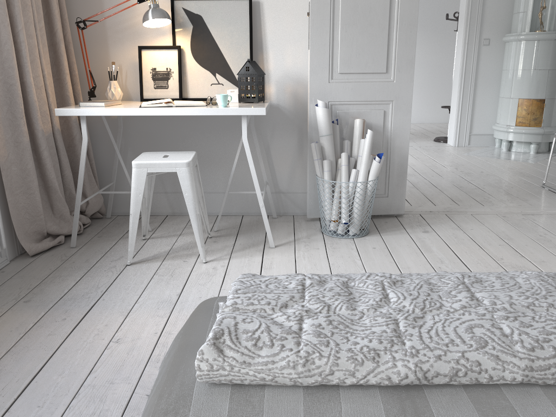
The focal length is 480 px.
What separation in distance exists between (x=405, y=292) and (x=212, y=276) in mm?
1628

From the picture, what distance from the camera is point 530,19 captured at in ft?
17.5

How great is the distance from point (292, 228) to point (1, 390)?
185 centimetres

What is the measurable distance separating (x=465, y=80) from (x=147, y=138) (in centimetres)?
436

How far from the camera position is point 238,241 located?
2815 millimetres

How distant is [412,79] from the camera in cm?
301

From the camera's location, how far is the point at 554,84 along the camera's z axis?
5.36 meters

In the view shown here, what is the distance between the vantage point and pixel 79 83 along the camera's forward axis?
3.01 metres

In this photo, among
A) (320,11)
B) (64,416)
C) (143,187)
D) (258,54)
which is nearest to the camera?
(64,416)

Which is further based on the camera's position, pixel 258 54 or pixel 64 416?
pixel 258 54

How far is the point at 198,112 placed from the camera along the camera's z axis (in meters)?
2.48

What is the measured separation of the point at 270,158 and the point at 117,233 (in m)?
1.09

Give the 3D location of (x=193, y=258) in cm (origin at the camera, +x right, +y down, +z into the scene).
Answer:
(-45, 28, 256)

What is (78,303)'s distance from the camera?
2.08 meters

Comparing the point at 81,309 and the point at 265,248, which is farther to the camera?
the point at 265,248

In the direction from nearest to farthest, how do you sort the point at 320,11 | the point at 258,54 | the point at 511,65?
the point at 320,11 < the point at 258,54 < the point at 511,65

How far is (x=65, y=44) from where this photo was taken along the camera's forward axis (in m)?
2.94

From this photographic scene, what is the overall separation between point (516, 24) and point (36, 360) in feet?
19.2

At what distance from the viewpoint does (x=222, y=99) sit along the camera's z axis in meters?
2.51

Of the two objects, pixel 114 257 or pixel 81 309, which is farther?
pixel 114 257

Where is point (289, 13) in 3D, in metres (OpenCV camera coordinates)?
(0.07, -1.19, 2.97)

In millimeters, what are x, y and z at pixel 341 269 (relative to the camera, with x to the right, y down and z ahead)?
(317, 314, 2410)

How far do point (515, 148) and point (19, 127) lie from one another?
530cm
